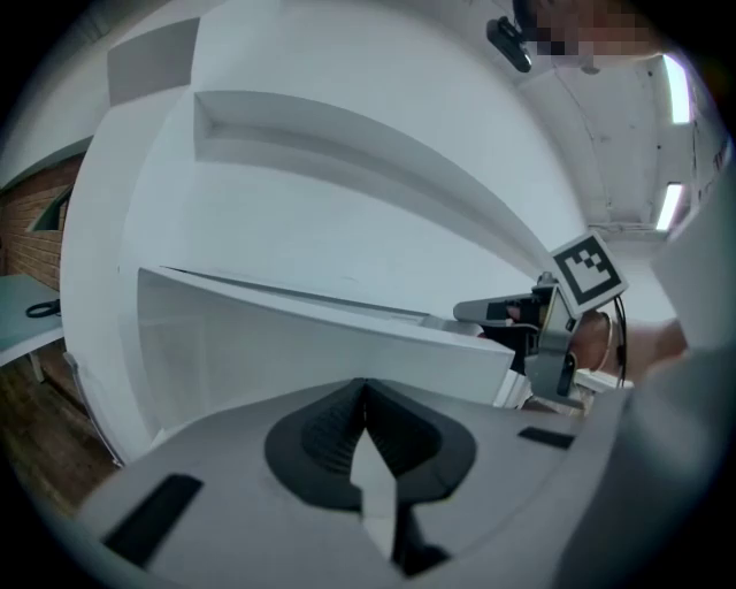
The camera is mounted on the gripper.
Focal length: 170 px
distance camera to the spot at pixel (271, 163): 42 cm
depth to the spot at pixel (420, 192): 60 cm
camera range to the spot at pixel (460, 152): 45 cm
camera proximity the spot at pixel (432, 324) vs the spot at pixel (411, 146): The spot at pixel (432, 324)
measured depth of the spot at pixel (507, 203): 56 cm
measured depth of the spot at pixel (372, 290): 59 cm
